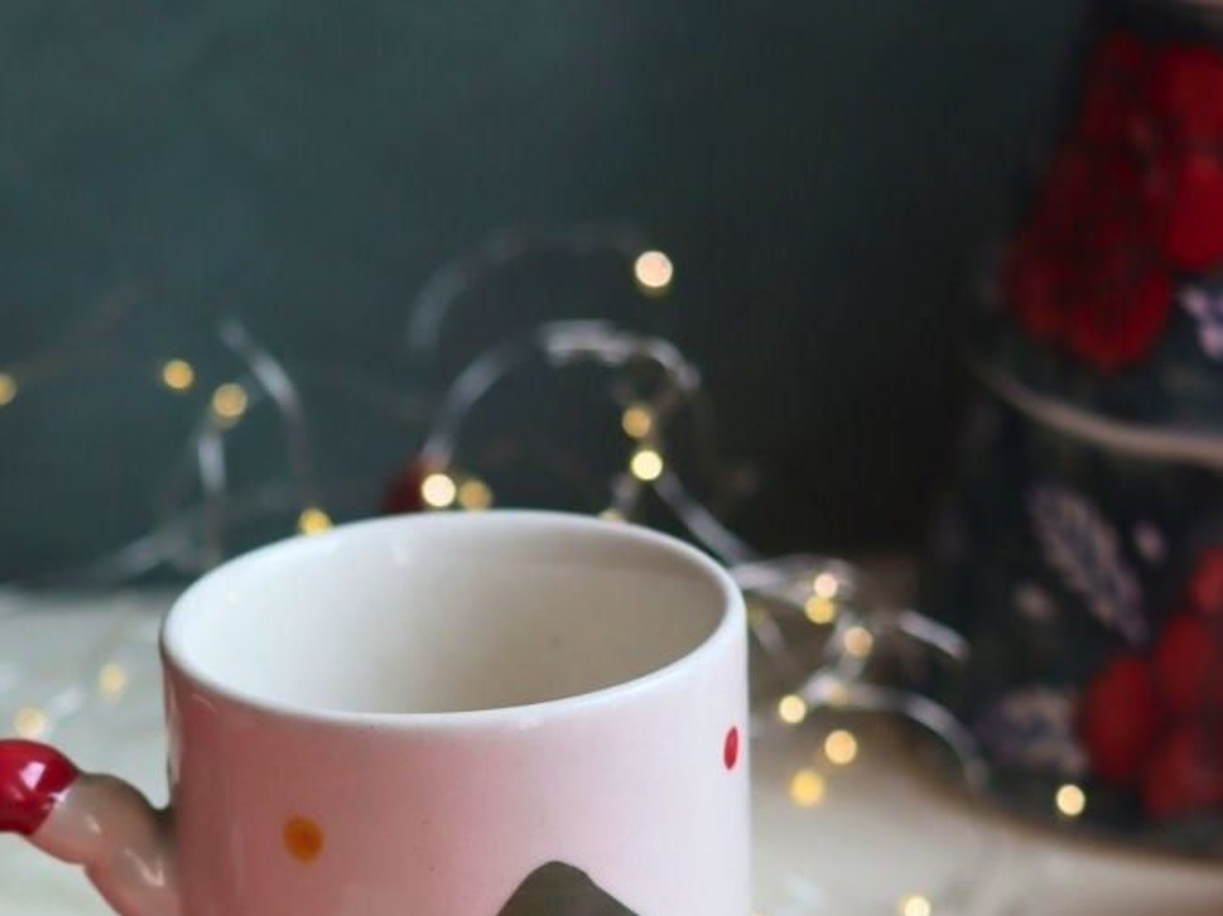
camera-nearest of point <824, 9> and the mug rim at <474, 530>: the mug rim at <474, 530>
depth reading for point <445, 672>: 59.1 cm
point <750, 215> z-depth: 79.4 cm
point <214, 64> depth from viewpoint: 76.9 cm
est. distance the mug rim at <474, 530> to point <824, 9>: 23.5 cm
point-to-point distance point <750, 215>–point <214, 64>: 10.9 cm
